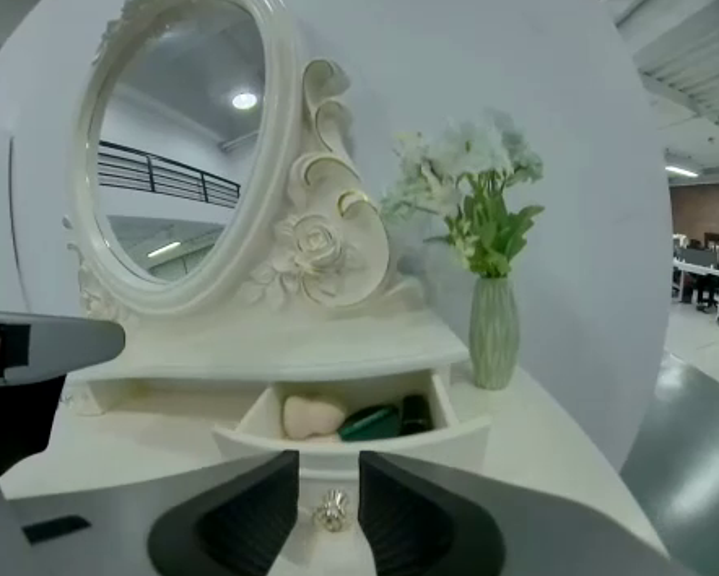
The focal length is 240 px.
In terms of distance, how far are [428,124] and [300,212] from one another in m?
0.199

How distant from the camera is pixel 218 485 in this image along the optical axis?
52mm

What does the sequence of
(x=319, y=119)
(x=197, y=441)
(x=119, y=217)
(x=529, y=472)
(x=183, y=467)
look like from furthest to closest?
(x=119, y=217) → (x=319, y=119) → (x=197, y=441) → (x=183, y=467) → (x=529, y=472)

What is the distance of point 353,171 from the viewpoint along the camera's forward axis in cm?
27.6

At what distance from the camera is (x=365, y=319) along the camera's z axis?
11.51 inches

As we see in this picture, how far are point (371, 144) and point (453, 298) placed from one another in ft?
0.745

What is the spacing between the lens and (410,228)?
0.341 m

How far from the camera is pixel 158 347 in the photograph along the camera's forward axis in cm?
32.6

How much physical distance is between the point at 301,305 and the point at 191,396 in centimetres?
24.7

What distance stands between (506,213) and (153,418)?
513 mm

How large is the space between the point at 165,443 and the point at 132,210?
4401 mm

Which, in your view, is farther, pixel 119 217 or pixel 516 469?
pixel 119 217

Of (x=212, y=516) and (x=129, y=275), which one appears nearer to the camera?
(x=212, y=516)

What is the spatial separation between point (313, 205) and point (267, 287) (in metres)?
0.120

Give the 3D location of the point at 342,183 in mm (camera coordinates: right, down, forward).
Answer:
(-18, -123, 282)

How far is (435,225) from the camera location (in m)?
0.338

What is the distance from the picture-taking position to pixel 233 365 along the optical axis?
193mm

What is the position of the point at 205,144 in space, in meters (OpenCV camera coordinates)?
(-2.802, -2.887, 3.903)

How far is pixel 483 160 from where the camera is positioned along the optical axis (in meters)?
0.154

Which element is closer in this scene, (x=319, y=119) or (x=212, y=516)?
(x=212, y=516)

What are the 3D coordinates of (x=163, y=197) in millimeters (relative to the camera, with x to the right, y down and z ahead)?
(-3230, -1676, 3335)

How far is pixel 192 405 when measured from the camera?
28.5 centimetres

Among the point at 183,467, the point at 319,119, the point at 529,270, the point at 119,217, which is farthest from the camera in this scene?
the point at 119,217
